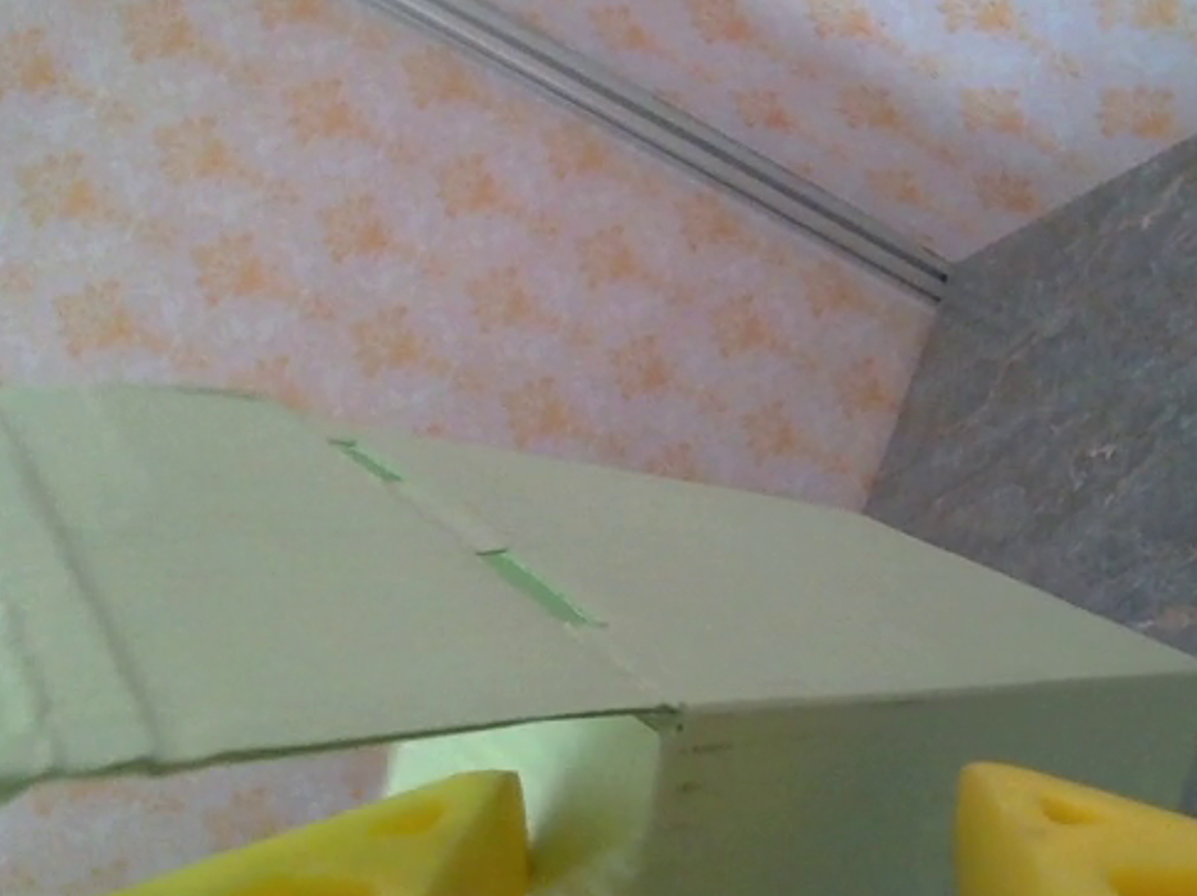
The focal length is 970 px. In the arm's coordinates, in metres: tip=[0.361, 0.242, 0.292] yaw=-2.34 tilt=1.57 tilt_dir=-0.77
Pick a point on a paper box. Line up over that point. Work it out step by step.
Paper box: pixel (736, 689)
Going straight down, the gripper lands at: (737, 809)
Gap right in the picture ≈ 0.010 m
Gap up in the picture ≈ 0.004 m
Picture right, in the arm's axes = (cos(yaw), sin(yaw)) = (cos(-2.34), sin(-2.34)) = (-0.696, -0.718)
Picture up, in the arm's axes = (-sin(yaw), cos(yaw)) = (0.718, -0.696)
Move = gap right × picture right + gap up × picture up = 0.010 × (-0.696, -0.718) + 0.004 × (0.718, -0.696) = (-0.004, -0.010) m
Goal = tip + move = (0.361, 0.242) + (-0.004, -0.010) = (0.357, 0.232) m
Length of the move = √((-0.004)² + (-0.010)²) = 0.011 m
Lined up before the move (within 0.02 m)? 0.011 < 0.02, so yes
